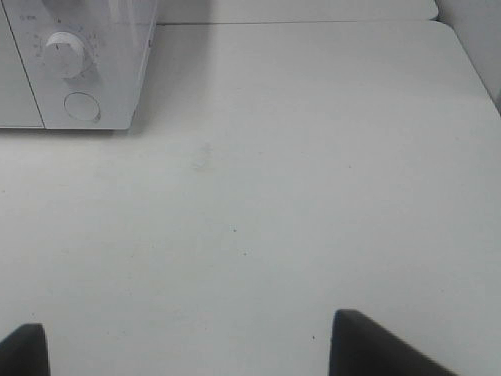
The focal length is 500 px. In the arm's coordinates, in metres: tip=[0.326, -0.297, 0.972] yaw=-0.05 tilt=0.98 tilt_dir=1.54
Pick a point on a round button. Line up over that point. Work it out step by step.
Round button: at (82, 107)
Spot straight below the gripper: below the picture
Error right in the picture ≈ -0.099 m
Error up in the picture ≈ 0.347 m
Picture right, in the arm's axes = (cos(yaw), sin(yaw)) = (cos(-0.05), sin(-0.05)) = (0.999, -0.050)
Picture up, in the arm's axes = (-sin(yaw), cos(yaw)) = (0.050, 0.999)
Move = error right * picture right + error up * picture up = -0.099 * (0.999, -0.050) + 0.347 * (0.050, 0.999) = (-0.082, 0.352) m
New position = tip + move = (0.326, -0.297) + (-0.082, 0.352) = (0.244, 0.055) m
Distance to move = sqrt((-0.082)^2 + 0.352^2) = 0.361 m
Lined up to begin with (within 0.02 m)? 0.361 >= 0.02, so no
